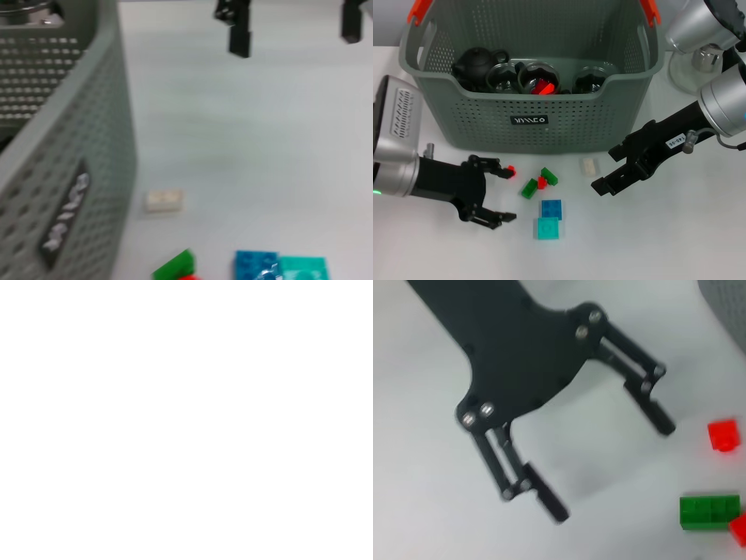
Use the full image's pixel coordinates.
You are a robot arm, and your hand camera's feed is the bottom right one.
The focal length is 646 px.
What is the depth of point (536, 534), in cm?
37.9
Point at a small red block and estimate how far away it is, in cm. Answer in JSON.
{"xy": [724, 435], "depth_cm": 36.0}
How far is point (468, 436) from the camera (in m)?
0.435
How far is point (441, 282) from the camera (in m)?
0.281
